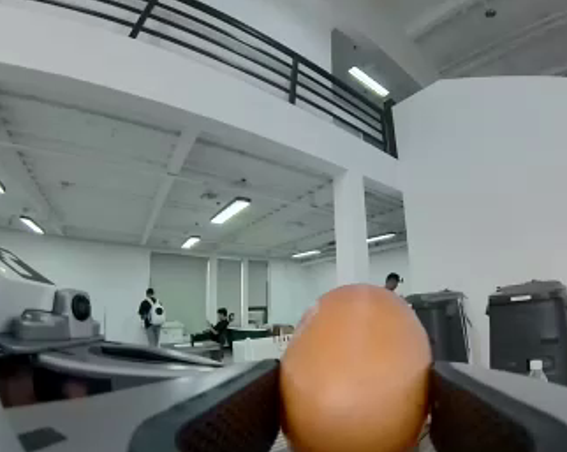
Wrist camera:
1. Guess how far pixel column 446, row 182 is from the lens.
7.9 feet
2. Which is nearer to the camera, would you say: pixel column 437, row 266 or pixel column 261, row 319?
pixel column 437, row 266
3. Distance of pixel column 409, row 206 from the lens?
9.1 feet
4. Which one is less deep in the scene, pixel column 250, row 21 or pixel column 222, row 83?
pixel column 222, row 83
